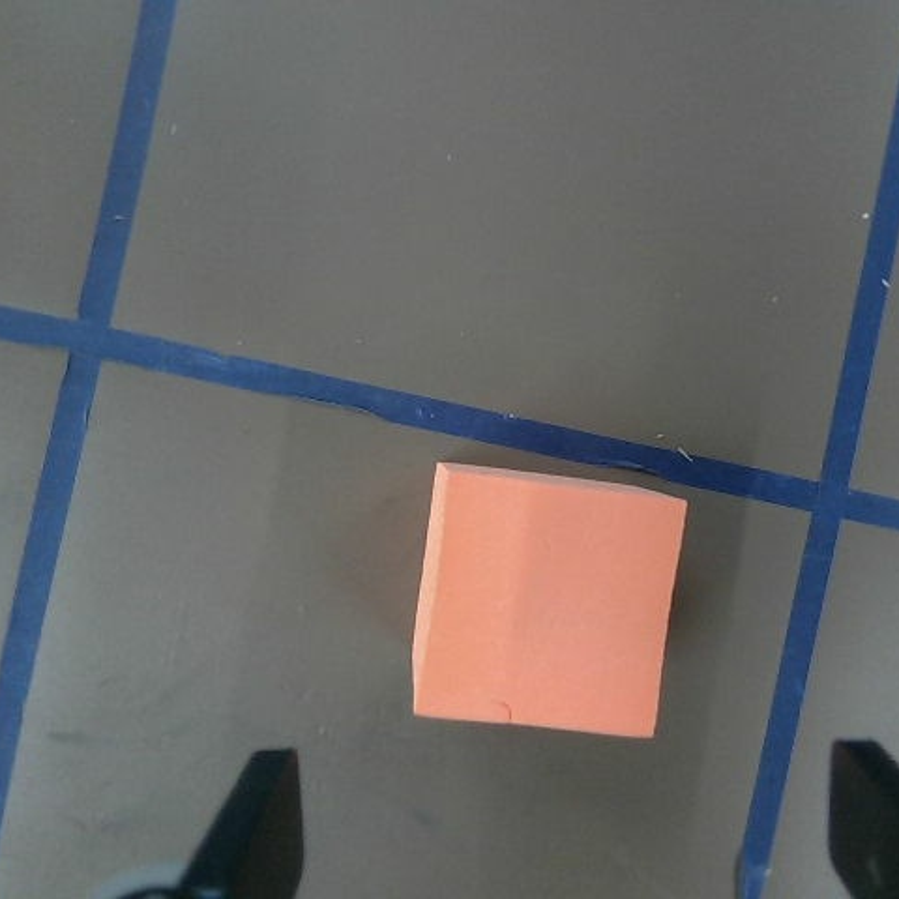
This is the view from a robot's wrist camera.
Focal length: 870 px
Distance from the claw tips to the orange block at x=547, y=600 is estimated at 6cm.
